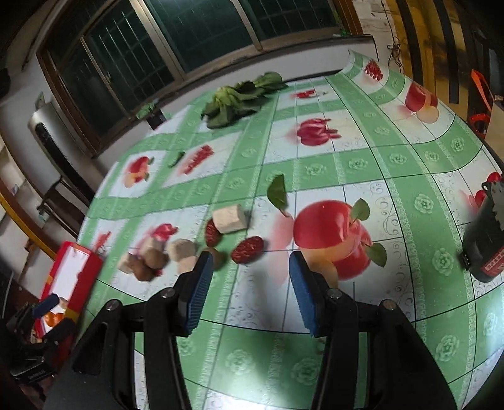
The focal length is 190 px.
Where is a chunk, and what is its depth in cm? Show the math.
Position in the image: (230, 218)
Edge pixels: (214, 223), (244, 215)
Span in pixels = √((244 − 214)² + (223 − 215)²) = 31 px
True span ≈ 3.0 cm
Distance from the camera = focal length × true span / span in pixels = 190 × 3.0 / 31 = 18.4 cm
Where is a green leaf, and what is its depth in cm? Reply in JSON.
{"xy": [359, 211], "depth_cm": 15.1}
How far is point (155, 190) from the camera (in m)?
0.341
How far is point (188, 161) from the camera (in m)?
0.356
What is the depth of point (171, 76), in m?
1.228
